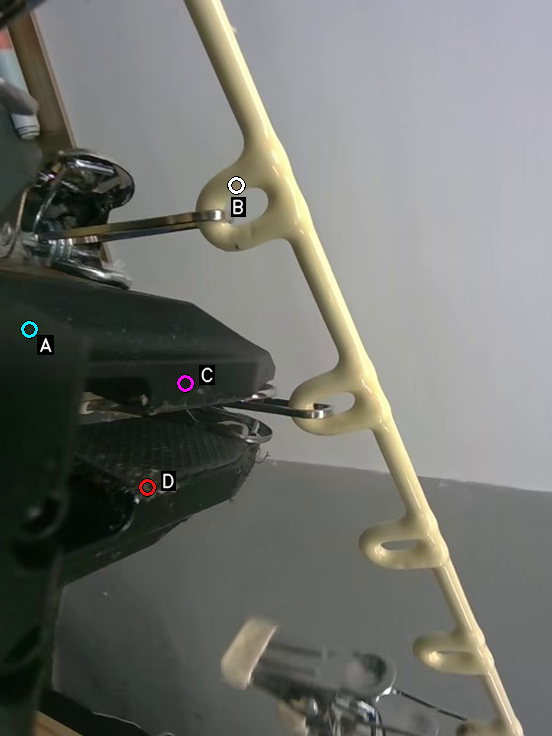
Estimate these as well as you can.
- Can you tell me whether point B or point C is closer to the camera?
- Point C.
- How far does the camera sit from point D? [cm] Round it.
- It's roughly 6 cm from the lens.
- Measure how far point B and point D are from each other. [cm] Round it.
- Approximately 7 cm.
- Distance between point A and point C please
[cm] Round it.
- It's about 2 cm.
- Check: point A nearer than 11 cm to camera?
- Yes.
